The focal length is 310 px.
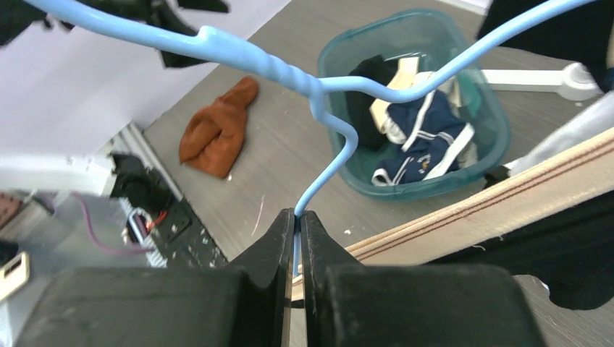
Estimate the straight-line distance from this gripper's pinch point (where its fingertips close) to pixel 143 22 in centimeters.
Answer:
36.9

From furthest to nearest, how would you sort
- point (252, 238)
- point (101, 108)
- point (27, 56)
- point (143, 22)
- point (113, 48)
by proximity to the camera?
point (101, 108)
point (113, 48)
point (27, 56)
point (252, 238)
point (143, 22)

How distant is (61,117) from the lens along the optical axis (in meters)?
0.741

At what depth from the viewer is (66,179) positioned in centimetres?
49.4

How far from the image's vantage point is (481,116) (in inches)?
19.13

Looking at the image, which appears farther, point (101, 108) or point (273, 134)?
point (101, 108)

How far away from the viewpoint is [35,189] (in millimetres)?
474

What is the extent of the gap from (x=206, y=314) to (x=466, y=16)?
2.591 feet

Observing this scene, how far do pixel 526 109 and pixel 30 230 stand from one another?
1143mm

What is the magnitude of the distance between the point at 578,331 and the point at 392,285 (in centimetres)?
50.9

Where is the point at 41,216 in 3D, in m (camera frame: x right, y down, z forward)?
(-0.683, 0.103, 0.809)

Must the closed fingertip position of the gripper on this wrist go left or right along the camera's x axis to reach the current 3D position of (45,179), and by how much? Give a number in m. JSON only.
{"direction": "left", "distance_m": 0.391}

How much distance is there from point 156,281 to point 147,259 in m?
0.690

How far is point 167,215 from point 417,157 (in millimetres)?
510

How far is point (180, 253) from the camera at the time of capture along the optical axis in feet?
2.017

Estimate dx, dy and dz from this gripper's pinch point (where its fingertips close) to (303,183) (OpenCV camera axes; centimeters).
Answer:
(0.3, -0.7, 45.0)

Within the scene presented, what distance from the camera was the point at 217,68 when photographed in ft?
2.772

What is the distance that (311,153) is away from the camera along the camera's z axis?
0.623m

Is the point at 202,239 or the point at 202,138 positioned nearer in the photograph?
the point at 202,239

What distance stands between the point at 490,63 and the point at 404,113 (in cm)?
21.0

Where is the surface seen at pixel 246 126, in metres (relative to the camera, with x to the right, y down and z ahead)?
(-0.129, -0.115, 0.713)

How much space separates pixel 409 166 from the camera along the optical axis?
19.84 inches

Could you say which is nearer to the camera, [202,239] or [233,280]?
[233,280]

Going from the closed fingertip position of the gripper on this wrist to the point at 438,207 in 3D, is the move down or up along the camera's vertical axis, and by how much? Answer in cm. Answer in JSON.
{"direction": "down", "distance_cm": 3.0}

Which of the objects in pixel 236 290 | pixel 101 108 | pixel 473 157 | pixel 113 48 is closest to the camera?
pixel 236 290

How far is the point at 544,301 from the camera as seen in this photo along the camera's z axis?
1.320 ft

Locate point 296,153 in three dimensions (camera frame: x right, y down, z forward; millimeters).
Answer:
(-13, -48, 634)
